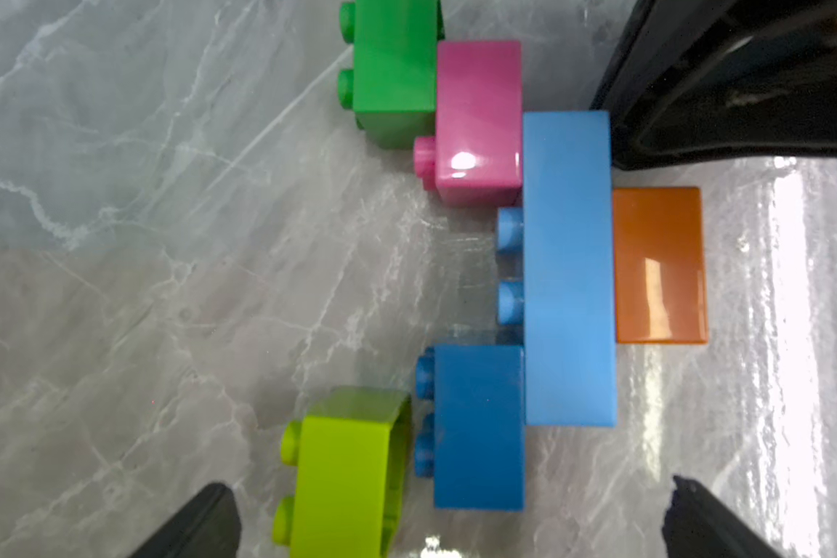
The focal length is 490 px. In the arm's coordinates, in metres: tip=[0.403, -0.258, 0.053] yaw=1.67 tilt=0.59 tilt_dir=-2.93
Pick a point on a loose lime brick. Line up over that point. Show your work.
Loose lime brick: at (346, 487)
Spot straight below the gripper: (458, 491)
Gap right in the image ≈ -0.025 m
Gap up in the image ≈ -0.001 m
Image right, in the arm's axes = (cos(yaw), sin(yaw)) = (cos(1.67), sin(1.67)) = (-0.099, 0.995)
Image up, in the arm's axes = (-sin(yaw), cos(yaw)) = (-0.995, -0.099)
Move = gap right × image right + gap up × image up = -0.025 × (-0.099, 0.995) + (-0.001) × (-0.995, -0.099) = (0.003, -0.025) m
New position = tip + move = (0.403, -0.258) + (0.003, -0.025) = (0.406, -0.283) m
Distance to move = √(0.003² + (-0.025)²) = 0.025 m
Lined up to begin with (within 0.02 m)? 0.025 ≥ 0.02, so no
